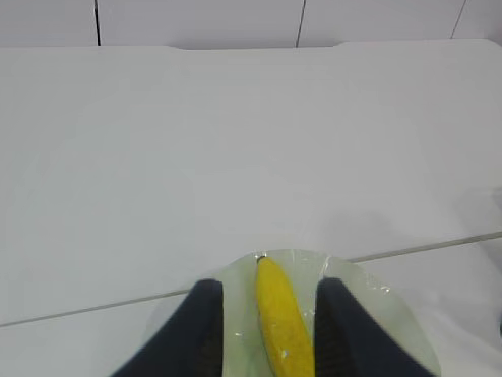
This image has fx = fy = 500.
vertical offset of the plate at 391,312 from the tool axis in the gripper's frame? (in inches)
down 8.2 inches
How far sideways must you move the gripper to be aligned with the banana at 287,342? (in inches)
right 0.7 inches
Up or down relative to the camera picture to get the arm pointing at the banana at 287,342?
down
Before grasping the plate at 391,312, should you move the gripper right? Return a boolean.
true
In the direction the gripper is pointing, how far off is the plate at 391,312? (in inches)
11.6 inches
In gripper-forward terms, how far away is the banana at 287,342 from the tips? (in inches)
10.2 inches
